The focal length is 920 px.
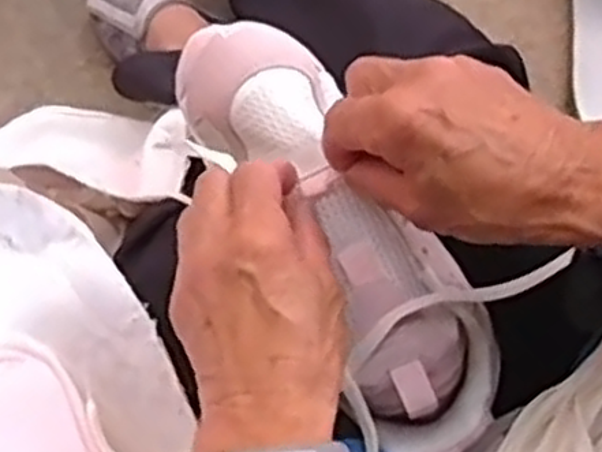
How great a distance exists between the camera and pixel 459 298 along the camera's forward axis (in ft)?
1.456

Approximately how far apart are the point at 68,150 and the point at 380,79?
1.234 ft

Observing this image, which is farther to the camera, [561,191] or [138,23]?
[138,23]

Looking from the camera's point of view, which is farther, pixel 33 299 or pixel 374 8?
pixel 374 8

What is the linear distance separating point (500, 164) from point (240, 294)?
114 mm

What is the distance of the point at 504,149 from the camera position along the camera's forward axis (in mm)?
360

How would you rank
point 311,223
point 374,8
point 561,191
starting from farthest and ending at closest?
point 374,8
point 311,223
point 561,191

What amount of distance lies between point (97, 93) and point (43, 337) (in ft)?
1.522

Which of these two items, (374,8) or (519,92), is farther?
(374,8)

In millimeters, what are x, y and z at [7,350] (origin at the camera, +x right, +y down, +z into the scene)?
(-136, 58, 428)

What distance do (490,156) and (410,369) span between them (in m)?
0.124

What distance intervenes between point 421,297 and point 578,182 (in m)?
0.112

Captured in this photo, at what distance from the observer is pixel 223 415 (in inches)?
14.40

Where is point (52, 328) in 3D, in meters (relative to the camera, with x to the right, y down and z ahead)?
(-0.118, 0.049, 0.438)

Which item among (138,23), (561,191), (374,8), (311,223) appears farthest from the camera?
(138,23)

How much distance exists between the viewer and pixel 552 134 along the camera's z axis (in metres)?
0.364

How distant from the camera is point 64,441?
41.9 cm

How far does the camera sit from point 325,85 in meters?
0.483

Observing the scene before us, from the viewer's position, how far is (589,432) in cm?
42.9

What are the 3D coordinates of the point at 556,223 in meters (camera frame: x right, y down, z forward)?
(0.098, -0.001, 0.356)

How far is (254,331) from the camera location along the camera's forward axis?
37.1 cm

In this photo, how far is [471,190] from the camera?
363mm

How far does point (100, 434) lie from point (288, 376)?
0.109 meters
